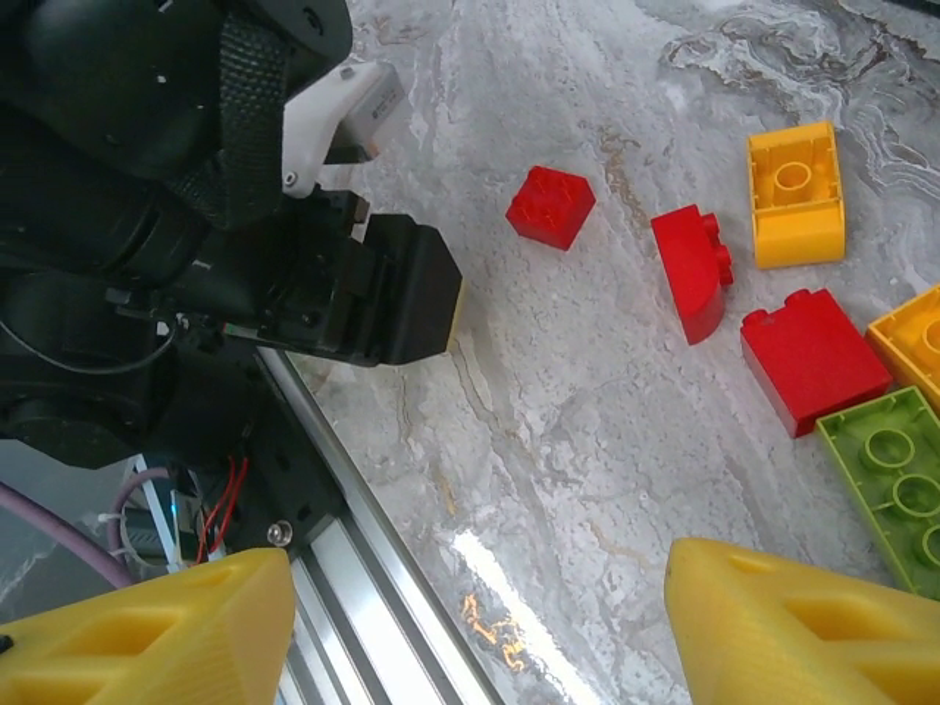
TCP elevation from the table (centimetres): 15
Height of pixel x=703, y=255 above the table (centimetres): 3
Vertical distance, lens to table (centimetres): 24
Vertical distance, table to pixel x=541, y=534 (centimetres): 0
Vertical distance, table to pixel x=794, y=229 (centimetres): 2
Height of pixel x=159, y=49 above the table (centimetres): 20
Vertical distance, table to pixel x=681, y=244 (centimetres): 3
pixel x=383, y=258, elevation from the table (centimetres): 9
